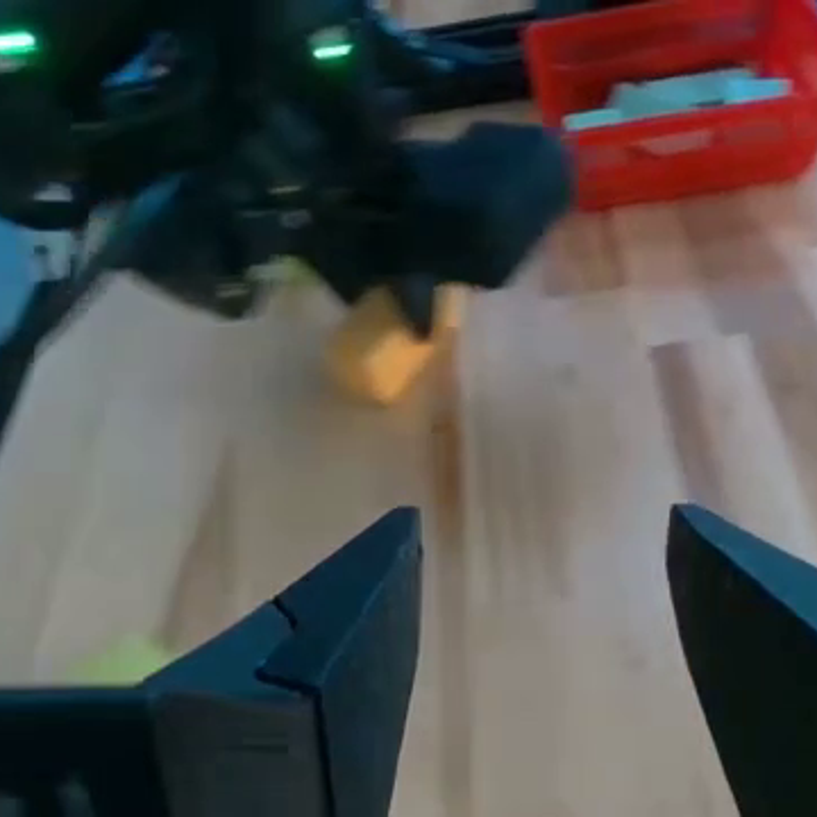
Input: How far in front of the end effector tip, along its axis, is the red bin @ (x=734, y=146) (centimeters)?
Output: around 29.7 centimeters
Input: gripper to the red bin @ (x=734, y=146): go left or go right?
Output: right
